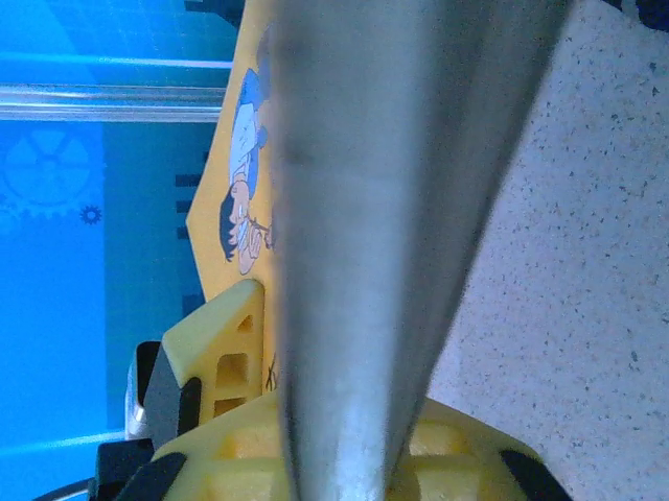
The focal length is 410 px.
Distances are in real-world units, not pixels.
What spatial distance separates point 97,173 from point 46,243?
0.128 m

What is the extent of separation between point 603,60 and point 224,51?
49.0 cm

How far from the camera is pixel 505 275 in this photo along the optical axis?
0.309m

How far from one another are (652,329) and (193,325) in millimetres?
210

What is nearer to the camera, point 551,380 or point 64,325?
point 551,380

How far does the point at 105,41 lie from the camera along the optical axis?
1.730 ft

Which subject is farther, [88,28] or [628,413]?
[88,28]

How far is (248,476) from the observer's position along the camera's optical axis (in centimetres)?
5.8

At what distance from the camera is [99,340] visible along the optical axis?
0.596 m

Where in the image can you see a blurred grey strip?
(366, 208)

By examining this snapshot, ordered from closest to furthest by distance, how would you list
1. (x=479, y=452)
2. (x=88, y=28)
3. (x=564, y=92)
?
(x=479, y=452), (x=564, y=92), (x=88, y=28)

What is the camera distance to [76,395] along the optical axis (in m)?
0.580

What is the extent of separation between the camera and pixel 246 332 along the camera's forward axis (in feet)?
0.417

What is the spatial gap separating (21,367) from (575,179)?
706 millimetres

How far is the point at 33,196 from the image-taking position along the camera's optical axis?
605mm

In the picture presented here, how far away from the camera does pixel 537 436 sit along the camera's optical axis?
0.923 ft

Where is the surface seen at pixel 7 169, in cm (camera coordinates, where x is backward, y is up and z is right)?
(-60.4, 12.7, -49.0)

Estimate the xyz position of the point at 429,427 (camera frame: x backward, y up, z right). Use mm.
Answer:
(-71, -30, 16)
